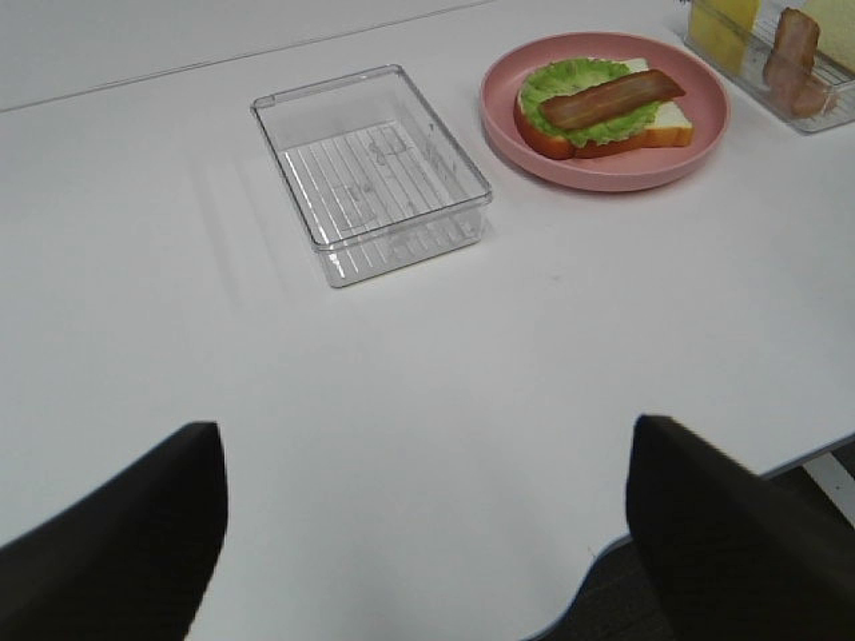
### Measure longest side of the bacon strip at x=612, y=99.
12.1 cm

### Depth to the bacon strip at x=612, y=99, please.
55.7 cm

